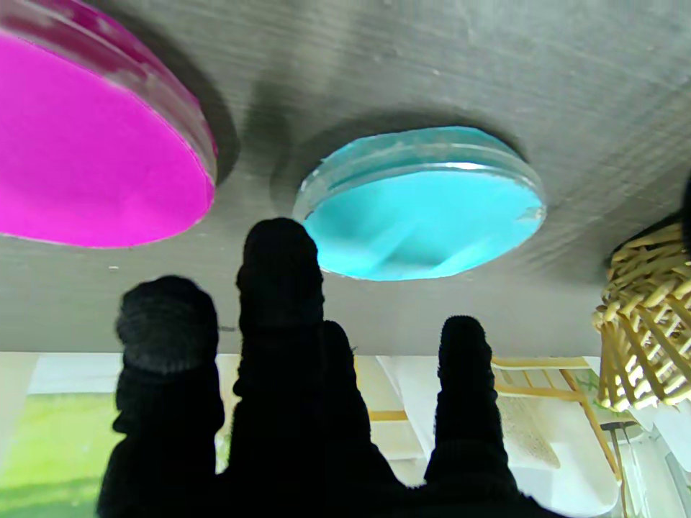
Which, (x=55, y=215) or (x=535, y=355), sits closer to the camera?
(x=55, y=215)

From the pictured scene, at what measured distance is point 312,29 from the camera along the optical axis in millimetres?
85

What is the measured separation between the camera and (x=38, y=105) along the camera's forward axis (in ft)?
0.252

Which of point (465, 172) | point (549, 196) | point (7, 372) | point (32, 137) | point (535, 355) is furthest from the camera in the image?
point (535, 355)

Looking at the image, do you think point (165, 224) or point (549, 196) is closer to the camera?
point (165, 224)

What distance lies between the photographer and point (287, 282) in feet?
0.269

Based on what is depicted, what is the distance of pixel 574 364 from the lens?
63.6cm

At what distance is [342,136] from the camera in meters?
0.117

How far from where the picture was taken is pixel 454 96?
10.6 cm

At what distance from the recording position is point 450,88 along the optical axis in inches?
4.07

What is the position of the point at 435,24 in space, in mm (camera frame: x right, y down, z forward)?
(19, -51, 86)

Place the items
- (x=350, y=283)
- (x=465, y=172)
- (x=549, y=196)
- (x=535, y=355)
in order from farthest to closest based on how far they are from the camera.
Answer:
(x=535, y=355)
(x=350, y=283)
(x=549, y=196)
(x=465, y=172)

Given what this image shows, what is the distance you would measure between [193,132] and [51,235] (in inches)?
2.81

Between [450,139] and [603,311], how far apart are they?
171mm

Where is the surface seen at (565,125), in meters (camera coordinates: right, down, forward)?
(0.066, -0.040, 0.120)

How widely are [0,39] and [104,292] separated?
7.73 inches

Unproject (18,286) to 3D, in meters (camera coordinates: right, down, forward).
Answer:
(-0.186, 0.016, 0.215)

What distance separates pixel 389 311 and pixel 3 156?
10.13 inches

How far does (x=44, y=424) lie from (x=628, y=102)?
500mm

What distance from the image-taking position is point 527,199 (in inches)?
5.05

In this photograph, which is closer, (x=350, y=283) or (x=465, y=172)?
(x=465, y=172)

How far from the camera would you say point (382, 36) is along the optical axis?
88 mm

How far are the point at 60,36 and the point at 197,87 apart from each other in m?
0.032
